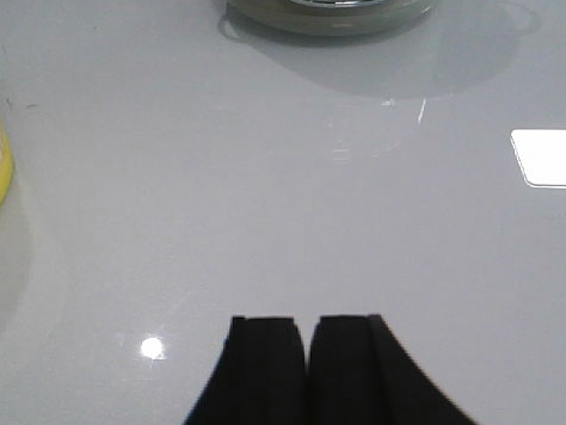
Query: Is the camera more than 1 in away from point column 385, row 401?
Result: Yep
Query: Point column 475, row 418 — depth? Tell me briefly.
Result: The camera sees point column 475, row 418 at a depth of 0.298 m.
